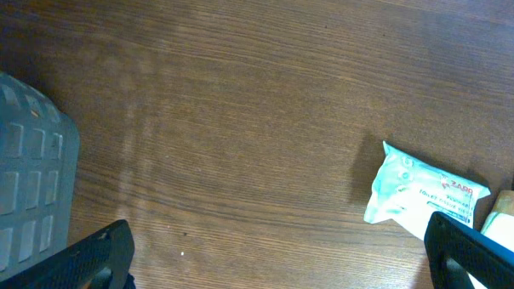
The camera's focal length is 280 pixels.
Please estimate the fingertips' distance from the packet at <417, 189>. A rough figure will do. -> 22 centimeters
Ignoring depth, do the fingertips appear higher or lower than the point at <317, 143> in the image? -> lower
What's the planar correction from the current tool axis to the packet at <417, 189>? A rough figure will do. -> right: 14 centimeters, then down: 9 centimeters
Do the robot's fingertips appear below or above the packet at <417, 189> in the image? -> below
